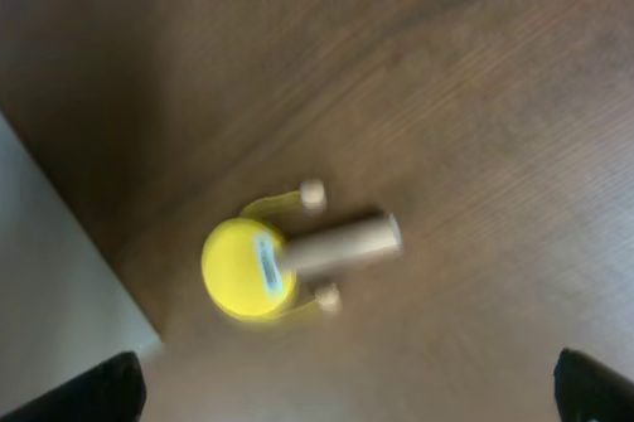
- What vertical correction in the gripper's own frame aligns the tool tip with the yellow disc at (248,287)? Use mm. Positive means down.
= 43
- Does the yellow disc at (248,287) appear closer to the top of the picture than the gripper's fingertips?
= yes
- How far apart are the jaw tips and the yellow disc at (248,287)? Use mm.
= 120
